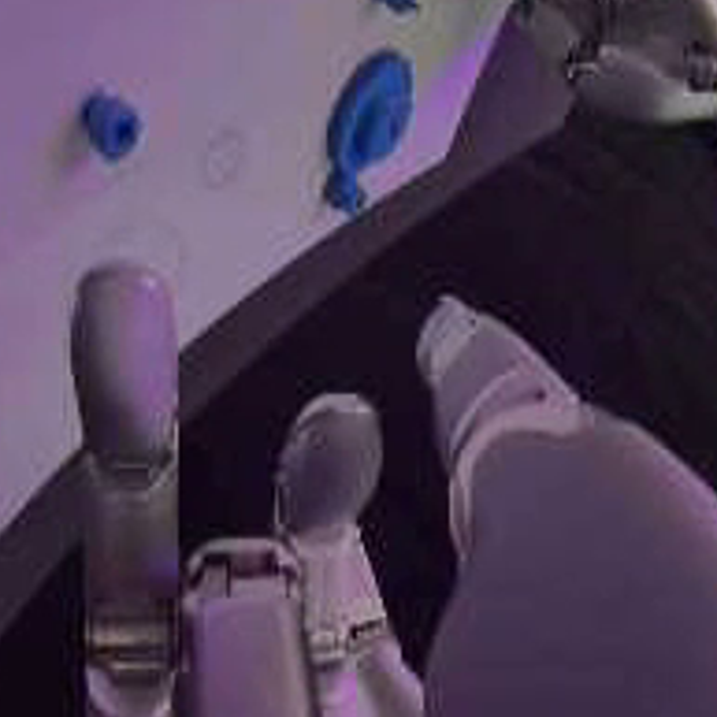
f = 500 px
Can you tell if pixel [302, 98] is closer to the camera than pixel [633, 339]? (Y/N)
Y
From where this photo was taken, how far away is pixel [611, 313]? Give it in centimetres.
122.2cm
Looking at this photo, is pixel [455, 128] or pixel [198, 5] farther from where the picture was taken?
pixel [455, 128]
